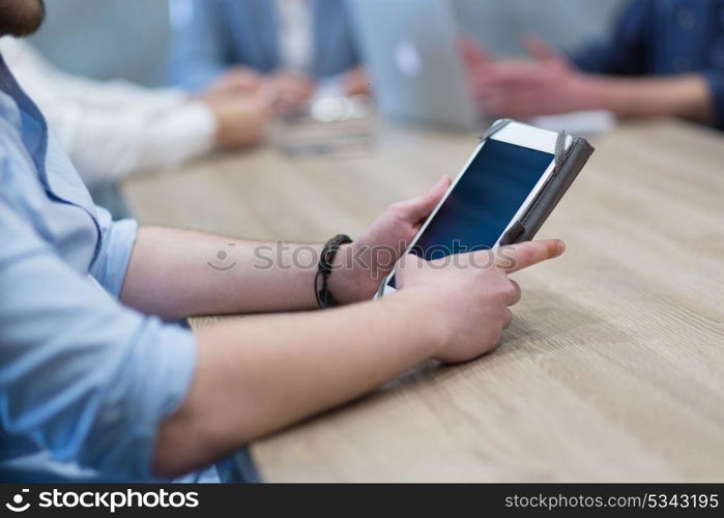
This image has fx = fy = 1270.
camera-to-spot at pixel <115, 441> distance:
101.7 cm.
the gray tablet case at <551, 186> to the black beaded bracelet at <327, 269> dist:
25.9 cm.
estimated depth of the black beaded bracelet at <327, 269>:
130.0 cm.
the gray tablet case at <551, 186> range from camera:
116.9 cm.
